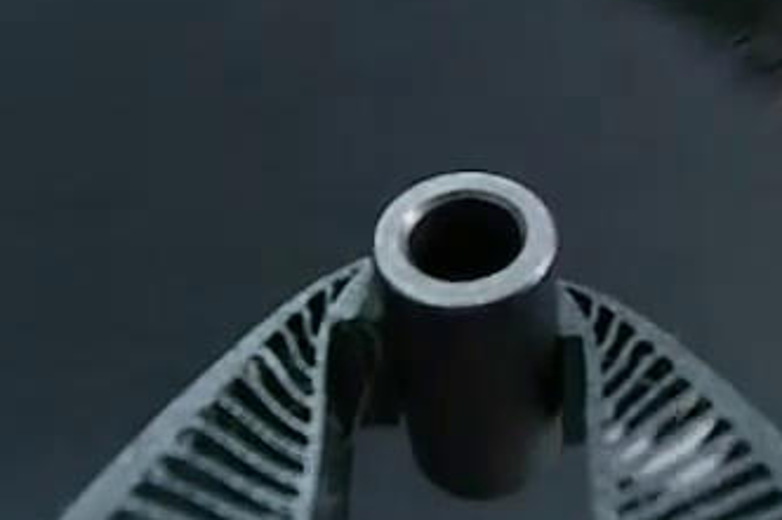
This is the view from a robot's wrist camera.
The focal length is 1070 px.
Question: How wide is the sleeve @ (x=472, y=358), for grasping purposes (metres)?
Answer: 0.020 m

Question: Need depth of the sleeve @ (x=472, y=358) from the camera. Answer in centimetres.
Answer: 11.5 cm

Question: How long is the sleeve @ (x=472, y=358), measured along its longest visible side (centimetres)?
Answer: 4.0 cm

